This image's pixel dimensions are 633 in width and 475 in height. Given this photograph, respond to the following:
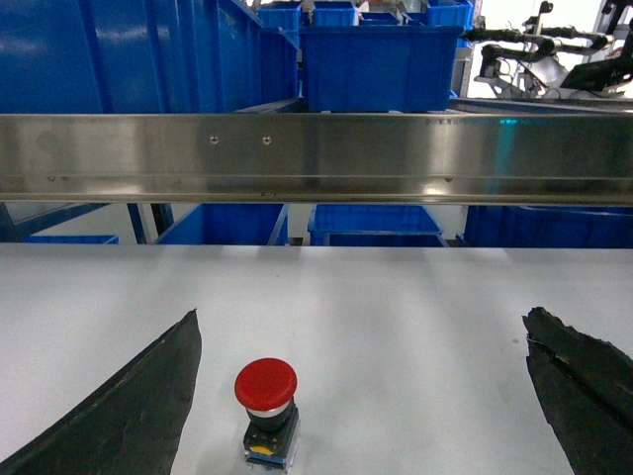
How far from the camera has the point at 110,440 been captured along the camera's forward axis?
0.066 m

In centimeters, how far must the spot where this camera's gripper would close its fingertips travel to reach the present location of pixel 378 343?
28.8

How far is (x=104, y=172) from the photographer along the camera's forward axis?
0.441 m

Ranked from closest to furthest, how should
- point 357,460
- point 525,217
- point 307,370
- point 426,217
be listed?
1. point 357,460
2. point 307,370
3. point 525,217
4. point 426,217

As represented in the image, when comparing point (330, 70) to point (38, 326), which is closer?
point (38, 326)

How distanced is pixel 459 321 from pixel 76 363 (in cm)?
36.2

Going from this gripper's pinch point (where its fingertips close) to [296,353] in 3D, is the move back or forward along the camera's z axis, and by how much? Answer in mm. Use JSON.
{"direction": "forward", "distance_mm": 263}

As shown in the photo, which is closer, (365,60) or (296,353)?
(296,353)

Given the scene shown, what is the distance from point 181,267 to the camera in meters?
0.485

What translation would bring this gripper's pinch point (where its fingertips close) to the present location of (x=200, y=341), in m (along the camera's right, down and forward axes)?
(-0.042, 0.003, 0.004)

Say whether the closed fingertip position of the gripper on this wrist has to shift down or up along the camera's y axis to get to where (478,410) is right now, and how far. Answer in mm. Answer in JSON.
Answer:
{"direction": "down", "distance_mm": 108}

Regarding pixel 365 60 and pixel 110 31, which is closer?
pixel 110 31

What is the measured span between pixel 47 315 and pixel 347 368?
0.316 meters

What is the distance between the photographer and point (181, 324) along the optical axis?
95 millimetres

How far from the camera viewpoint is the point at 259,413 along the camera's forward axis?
0.231 m

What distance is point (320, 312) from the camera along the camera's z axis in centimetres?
41.4

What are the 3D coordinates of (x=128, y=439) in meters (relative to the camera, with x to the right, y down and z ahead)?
(-0.035, 0.035, 0.071)

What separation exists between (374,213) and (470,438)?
1.209 m

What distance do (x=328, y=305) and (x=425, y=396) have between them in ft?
0.460

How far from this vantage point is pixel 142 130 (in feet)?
1.377

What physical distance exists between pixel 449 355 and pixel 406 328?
5.0cm

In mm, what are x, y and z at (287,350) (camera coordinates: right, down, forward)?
(-36, 97, 367)

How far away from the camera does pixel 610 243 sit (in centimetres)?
79.7

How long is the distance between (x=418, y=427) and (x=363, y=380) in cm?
5.9

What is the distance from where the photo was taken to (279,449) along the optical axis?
9.69 inches

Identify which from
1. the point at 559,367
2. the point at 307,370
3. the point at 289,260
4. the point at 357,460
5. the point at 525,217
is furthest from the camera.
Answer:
the point at 525,217

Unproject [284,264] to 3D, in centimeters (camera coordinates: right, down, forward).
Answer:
(-5.1, 2.4, 49.1)
